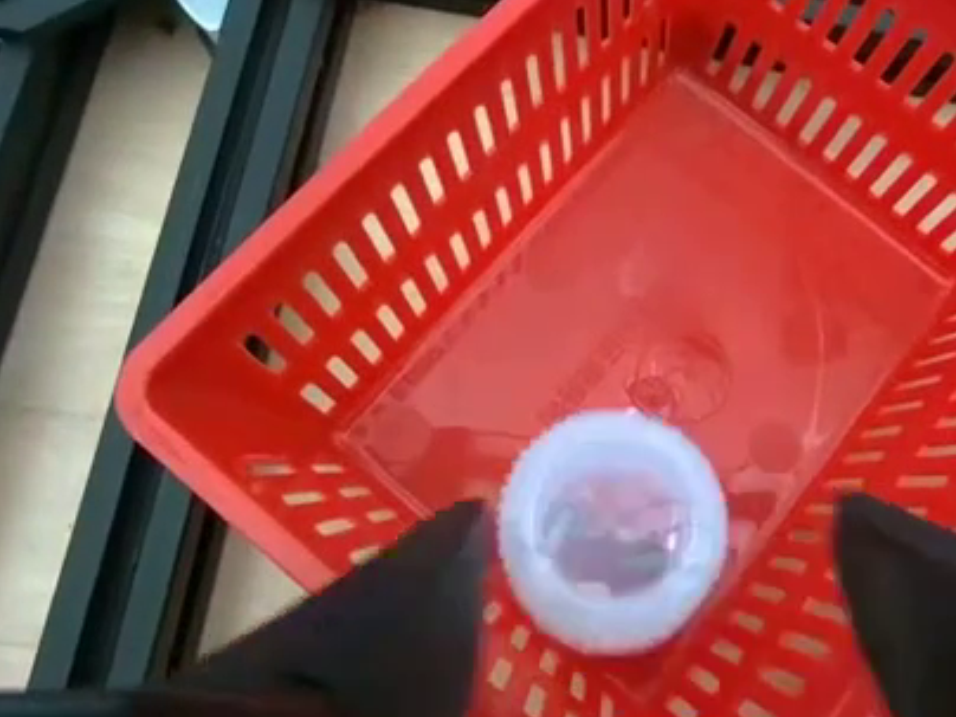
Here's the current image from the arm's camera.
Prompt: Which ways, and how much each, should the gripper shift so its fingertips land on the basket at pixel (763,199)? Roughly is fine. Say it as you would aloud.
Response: right: one inch / up: one inch / forward: four inches

